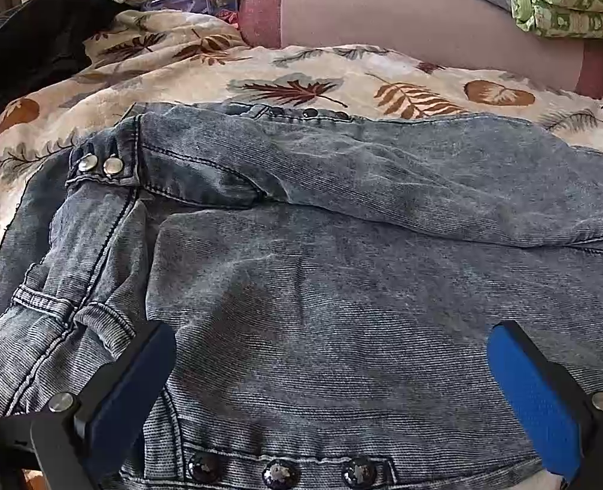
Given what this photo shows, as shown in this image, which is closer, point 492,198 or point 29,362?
point 29,362

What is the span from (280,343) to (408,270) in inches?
3.58

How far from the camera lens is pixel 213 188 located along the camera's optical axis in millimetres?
244

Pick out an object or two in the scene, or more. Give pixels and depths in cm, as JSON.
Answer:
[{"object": "pants", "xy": [331, 262], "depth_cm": 21.7}]

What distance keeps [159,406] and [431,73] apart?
573 mm

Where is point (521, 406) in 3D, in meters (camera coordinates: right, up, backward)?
(0.058, -0.045, -0.079)

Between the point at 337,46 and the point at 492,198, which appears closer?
the point at 492,198

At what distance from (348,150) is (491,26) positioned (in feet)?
1.732

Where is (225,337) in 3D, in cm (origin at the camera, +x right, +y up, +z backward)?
(-3.6, -4.3, -16.7)

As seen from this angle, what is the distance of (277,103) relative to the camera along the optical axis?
0.396m

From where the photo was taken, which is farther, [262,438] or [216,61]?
[216,61]

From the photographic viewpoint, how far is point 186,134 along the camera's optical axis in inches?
9.40

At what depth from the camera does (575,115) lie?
0.418 metres

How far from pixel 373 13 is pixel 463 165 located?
430 mm

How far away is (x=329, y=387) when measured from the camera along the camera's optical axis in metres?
0.159

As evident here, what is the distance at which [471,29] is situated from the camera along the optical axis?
540mm

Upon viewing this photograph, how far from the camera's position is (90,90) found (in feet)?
1.364

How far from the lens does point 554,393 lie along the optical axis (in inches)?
2.58
